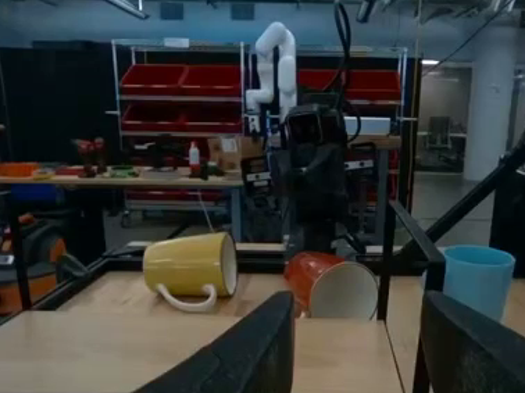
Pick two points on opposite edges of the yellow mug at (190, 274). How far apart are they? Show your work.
Actual size ≈ 13.5 cm
Endpoints: (144, 279), (237, 269)
Apparent size = sqrt((237 - 144)^2 + (279 - 269)^2) = 94 px
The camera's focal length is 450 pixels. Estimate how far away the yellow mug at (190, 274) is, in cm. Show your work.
Depth = focal length * actual size / apparent size = 450 * 13.5 / 94 = 64.6 cm
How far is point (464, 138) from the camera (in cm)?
457.2
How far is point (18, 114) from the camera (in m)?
3.589
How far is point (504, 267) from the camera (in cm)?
53.8
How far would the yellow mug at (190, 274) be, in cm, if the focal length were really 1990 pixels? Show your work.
Depth = focal length * actual size / apparent size = 1990 * 13.5 / 94 = 285.8 cm
